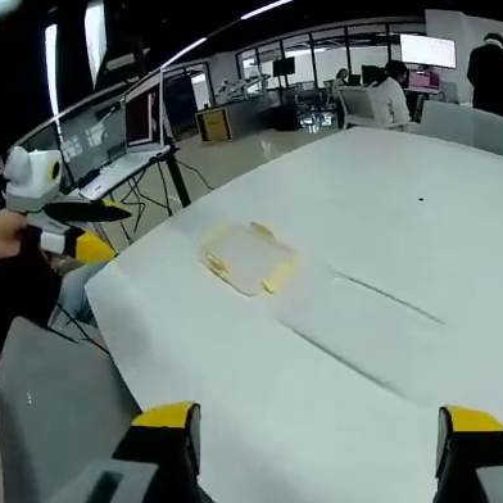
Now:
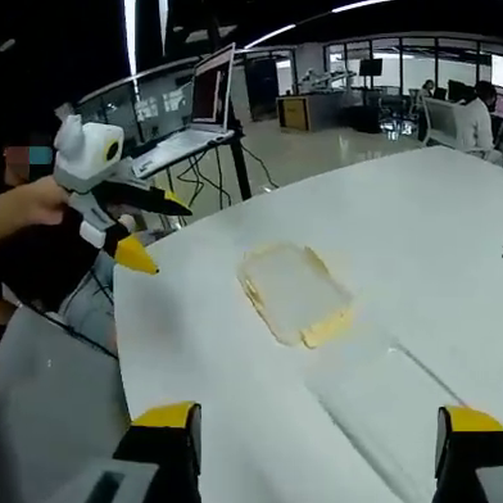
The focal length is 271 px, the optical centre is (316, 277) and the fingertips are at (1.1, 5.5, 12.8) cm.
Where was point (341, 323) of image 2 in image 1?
[291, 269]
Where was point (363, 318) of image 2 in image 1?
[309, 263]
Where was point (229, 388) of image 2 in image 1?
[211, 339]
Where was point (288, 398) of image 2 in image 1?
[262, 333]
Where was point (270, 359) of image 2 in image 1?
[239, 310]
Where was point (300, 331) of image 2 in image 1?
[262, 282]
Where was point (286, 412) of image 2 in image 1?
[264, 343]
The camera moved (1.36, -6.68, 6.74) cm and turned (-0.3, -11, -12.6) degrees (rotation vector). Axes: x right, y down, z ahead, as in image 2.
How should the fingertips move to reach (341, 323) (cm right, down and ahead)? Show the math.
Match in image 1: (291, 269)
Lens distortion: small
With the camera's turn undone = (291, 269) rotated by (0.3, 11, 12.6) degrees = (345, 268)
Disparity in y = 268 - 323 = -55 px
Pixels from centre = 268 - 277 = -9 px
Depth = (focal length · move down - pixels from centre · move ahead) / disparity = (271 · (-6.68) - (-9) · 6.74) / (-55) = (-1810.28 - (-60.66)) / (-55) = -1749.62 / (-55) = 31.8 cm
Right of the camera = (x - centre x) · depth / focal length = (341 - 316) · 31.8 / 271 = 2.9 cm
Down from the camera = (y - centre y) · depth / focal length = (323 - 277) · 31.8 / 271 = 5.4 cm
From the fingertips = (right, down, depth) - fingertips = (2.9, 5.4, 31.8) - (1.1, 5.5, 12.8) = (1.8, -0.1, 19.0) cm
Between the fingers? no
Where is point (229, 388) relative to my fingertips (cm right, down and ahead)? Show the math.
Match in image 1: (211, 339)
Lens distortion: too large to triangulate
Depth ≈ 26.3 cm
Right of the camera ≈ -9.4 cm
Down from the camera ≈ 11.9 cm
From the fingertips = (right, down, depth) - fingertips = (-9.4, 11.9, 26.3) - (1.1, 5.5, 12.8) = (-10.5, 6.4, 13.5) cm
Between the fingers? no
